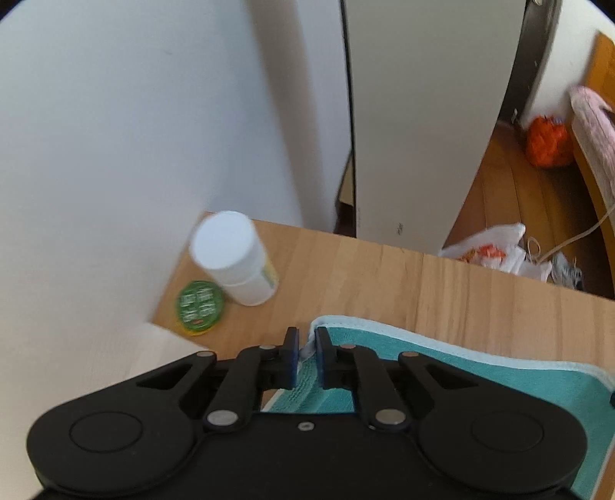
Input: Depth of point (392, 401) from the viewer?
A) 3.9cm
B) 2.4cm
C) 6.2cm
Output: C
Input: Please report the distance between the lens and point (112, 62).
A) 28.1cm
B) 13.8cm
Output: B
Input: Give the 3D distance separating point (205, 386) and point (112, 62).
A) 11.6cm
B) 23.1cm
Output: B
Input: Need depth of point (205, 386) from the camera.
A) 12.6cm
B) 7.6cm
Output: B
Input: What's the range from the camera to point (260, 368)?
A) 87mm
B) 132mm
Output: A
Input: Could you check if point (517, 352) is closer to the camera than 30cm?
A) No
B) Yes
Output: B
